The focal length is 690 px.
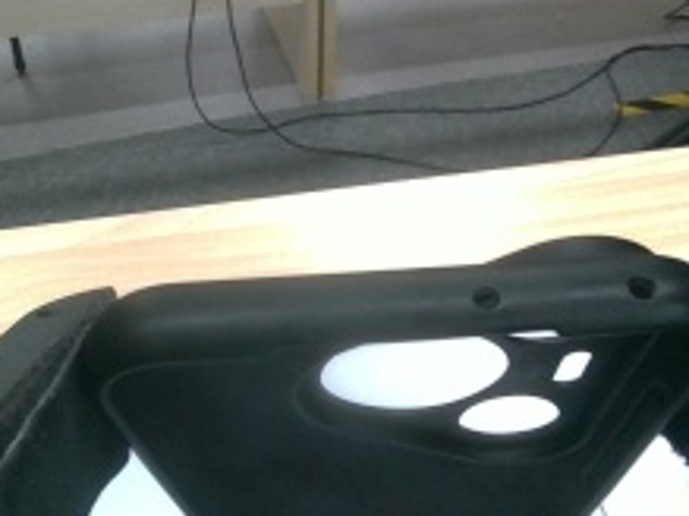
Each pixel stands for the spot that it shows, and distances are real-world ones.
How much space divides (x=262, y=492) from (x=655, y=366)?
6.0 cm

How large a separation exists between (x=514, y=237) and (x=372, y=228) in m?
0.075

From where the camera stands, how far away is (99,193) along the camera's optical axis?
1.418 m

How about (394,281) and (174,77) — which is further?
(174,77)

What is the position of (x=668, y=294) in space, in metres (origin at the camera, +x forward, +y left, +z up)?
(0.078, -0.037, -0.004)

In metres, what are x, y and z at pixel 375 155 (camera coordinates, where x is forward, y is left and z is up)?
(1.529, -0.069, 0.226)

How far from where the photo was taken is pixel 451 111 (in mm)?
1640

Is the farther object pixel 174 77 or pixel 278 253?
pixel 174 77

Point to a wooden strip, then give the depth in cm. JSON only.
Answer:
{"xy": [291, 243], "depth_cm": 35.6}

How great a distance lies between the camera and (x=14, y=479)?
67 millimetres

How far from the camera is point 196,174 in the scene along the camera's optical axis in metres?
1.467

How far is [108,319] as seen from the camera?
83mm

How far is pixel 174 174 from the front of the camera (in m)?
1.465

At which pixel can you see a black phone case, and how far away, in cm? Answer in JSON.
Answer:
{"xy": [401, 438], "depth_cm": 9.6}

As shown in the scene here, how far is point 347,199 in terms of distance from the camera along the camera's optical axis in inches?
14.95

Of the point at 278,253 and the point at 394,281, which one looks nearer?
the point at 394,281

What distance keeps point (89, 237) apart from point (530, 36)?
1.752m

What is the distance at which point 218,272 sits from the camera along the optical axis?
1.113 feet

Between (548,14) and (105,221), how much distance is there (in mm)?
1863
